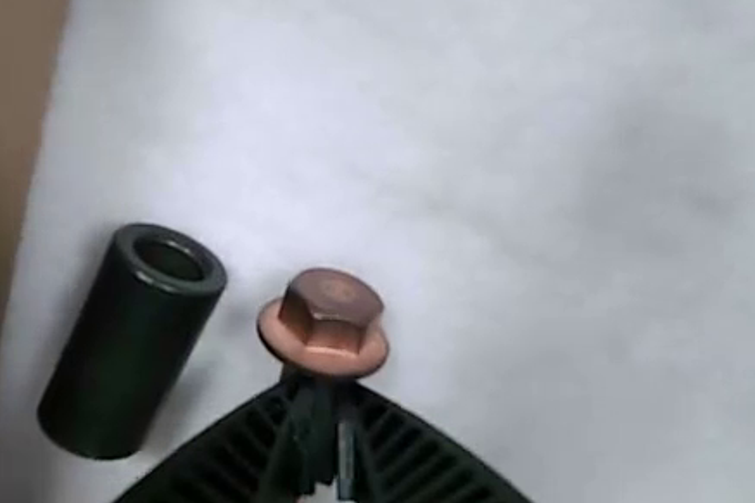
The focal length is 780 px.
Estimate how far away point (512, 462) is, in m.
0.136
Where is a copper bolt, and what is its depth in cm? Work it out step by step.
Pixel: (325, 324)
Opposite edges: (258, 324), (382, 324)
Size in pixels = 382 - 258 = 124 px
Actual size ~ 1.9 cm
Depth = focal length * actual size / size in pixels = 780 * 1.9 / 124 = 12.0 cm
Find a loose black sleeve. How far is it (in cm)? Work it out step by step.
Pixel: (132, 343)
Opposite edges: (72, 454), (182, 234)
Size in pixels = sqrt((182 - 72)**2 + (454 - 234)**2) = 246 px
Actual size ~ 3.7 cm
Depth = focal length * actual size / size in pixels = 780 * 3.7 / 246 = 11.7 cm
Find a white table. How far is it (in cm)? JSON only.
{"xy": [598, 130], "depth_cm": 11.2}
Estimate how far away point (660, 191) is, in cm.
11.6
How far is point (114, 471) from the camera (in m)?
0.138
